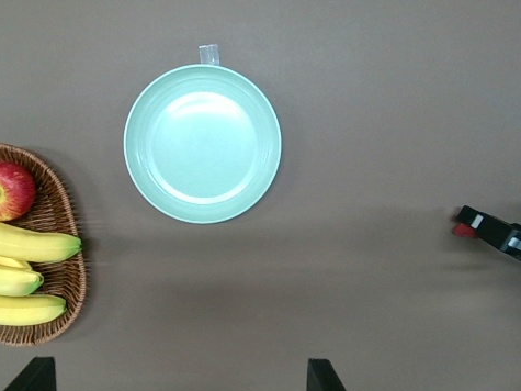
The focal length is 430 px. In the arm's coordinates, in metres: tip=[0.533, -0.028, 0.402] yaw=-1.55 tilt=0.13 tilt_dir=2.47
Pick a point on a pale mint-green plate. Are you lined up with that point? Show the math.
Pale mint-green plate: at (202, 143)
Spot straight below the gripper: (226, 198)
Error right in the picture ≈ -0.030 m
Error up in the picture ≈ 0.072 m
Picture right, in the arm's axes = (cos(yaw), sin(yaw)) = (cos(-1.55), sin(-1.55)) = (0.021, -1.000)
Picture up, in the arm's axes = (-sin(yaw), cos(yaw)) = (1.000, 0.021)
Move = error right × picture right + error up × picture up = -0.030 × (0.021, -1.000) + 0.072 × (1.000, 0.021) = (0.071, 0.032) m
Goal = tip + move = (0.533, -0.028) + (0.071, 0.032) = (0.604, 0.004) m
Distance to move = √(0.071² + 0.032²) = 0.078 m
Lined up (within 0.02 m)? 0.078 ≥ 0.02, so no
